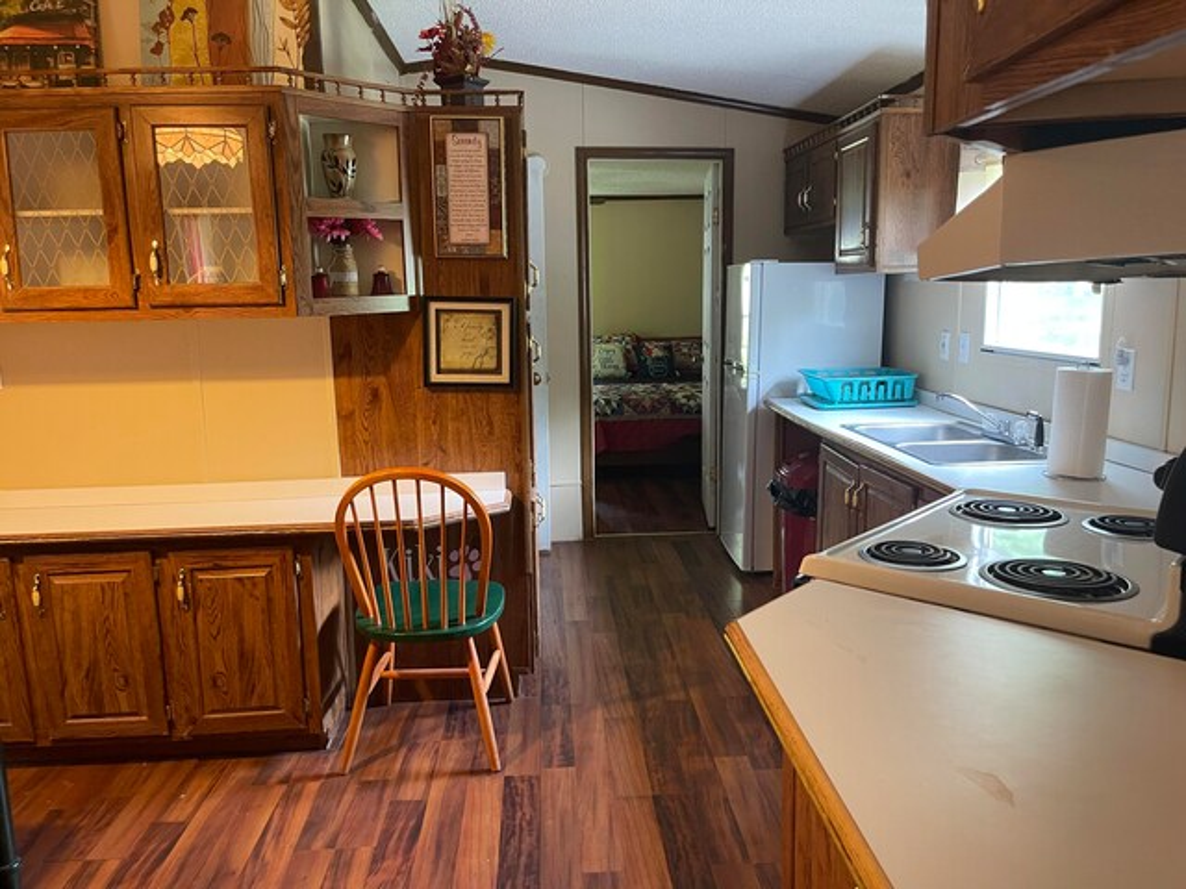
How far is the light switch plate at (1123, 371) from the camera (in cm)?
254.9
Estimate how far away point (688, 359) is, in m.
7.09
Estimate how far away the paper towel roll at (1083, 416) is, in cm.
233.2
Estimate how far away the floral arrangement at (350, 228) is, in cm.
271.5
